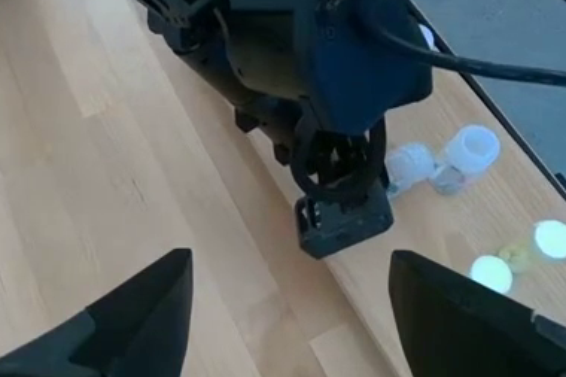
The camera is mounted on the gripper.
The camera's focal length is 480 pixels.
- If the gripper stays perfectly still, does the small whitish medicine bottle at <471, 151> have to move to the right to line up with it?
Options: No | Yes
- No
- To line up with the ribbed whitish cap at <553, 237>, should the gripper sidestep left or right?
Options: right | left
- right
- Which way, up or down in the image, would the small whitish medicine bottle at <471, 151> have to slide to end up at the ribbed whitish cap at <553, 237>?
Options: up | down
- down
